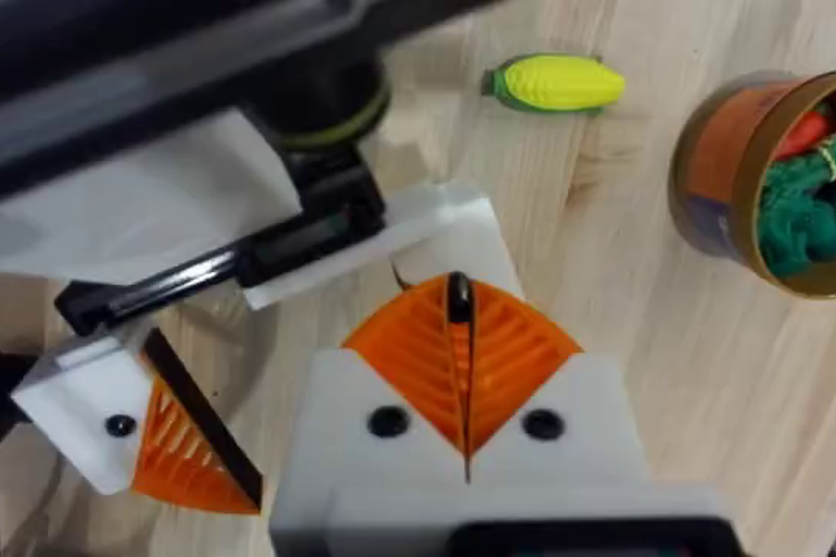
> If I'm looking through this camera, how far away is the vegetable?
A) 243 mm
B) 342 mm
B
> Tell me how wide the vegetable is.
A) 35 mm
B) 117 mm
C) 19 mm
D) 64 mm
A
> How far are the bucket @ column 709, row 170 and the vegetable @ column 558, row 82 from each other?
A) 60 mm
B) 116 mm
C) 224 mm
B
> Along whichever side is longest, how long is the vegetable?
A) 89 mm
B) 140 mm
A
